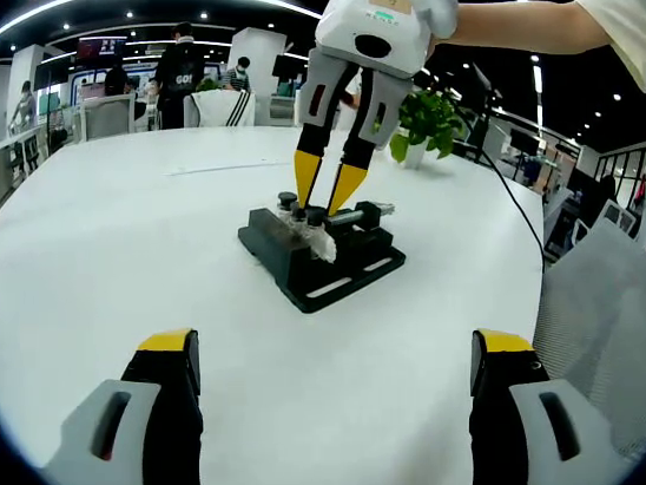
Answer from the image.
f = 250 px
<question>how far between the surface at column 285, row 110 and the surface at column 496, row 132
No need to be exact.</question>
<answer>4.88m</answer>
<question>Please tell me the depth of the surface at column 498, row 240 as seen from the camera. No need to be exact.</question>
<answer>0.40m</answer>
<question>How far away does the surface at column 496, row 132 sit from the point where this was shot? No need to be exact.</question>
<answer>4.38m</answer>
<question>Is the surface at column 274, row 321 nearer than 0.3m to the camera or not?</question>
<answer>yes</answer>
